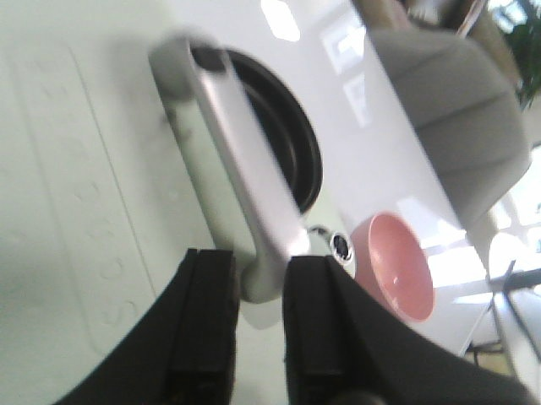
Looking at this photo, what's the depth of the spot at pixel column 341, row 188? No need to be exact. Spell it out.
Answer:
fifty-six centimetres
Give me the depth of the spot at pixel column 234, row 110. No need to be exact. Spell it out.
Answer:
nineteen centimetres
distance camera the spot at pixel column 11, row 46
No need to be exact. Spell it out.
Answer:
eighteen centimetres
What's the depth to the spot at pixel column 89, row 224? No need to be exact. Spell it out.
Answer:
seventeen centimetres
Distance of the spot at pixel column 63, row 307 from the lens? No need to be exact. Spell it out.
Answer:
sixteen centimetres
